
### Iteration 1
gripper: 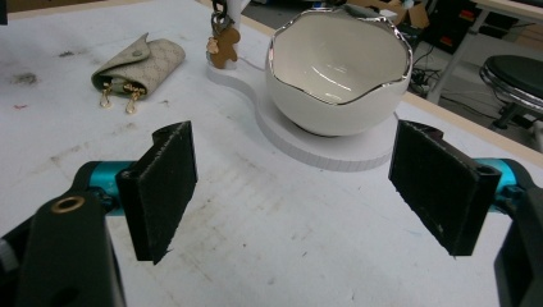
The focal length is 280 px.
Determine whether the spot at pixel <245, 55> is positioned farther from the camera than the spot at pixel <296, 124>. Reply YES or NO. YES.

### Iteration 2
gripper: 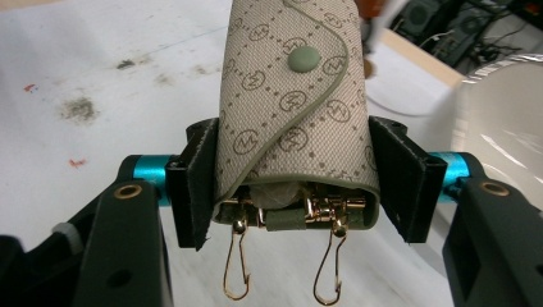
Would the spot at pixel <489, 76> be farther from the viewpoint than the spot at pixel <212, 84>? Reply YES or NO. NO.
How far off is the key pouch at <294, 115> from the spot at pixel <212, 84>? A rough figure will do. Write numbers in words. Twenty centimetres.
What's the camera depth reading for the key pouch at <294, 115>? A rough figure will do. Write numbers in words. Nine centimetres.
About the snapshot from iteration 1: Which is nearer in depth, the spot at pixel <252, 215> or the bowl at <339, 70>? The spot at pixel <252, 215>.

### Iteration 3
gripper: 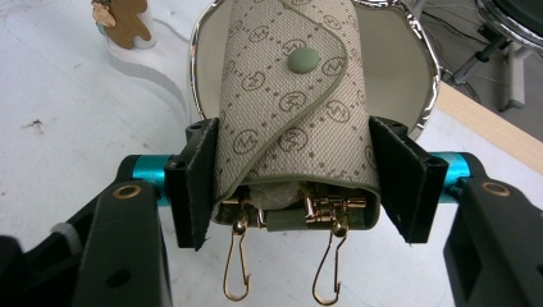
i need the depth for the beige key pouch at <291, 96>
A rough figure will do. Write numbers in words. Nine centimetres.
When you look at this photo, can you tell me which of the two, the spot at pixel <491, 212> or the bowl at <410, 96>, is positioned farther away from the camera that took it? The bowl at <410, 96>.
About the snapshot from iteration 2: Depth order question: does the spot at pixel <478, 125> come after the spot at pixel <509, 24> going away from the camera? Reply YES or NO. NO.
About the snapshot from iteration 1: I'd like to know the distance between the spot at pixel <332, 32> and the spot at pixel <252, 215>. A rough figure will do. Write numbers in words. Twenty-one centimetres.
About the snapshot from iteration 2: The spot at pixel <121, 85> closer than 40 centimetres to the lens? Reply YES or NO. YES.
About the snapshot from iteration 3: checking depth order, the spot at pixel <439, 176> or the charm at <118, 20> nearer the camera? The spot at pixel <439, 176>.
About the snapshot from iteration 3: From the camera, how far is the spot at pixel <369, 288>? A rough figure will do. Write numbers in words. Eighteen centimetres.
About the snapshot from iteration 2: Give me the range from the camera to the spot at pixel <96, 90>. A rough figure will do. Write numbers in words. Twenty-five centimetres.
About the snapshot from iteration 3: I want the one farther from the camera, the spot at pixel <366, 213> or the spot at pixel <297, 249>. The spot at pixel <297, 249>.
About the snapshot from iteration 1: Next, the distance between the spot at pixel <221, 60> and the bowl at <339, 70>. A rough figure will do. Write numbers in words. Fifteen centimetres.
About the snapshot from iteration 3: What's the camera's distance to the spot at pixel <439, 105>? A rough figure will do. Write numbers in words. Thirty centimetres.
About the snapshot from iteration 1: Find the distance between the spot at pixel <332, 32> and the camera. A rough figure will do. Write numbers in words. Thirty centimetres.
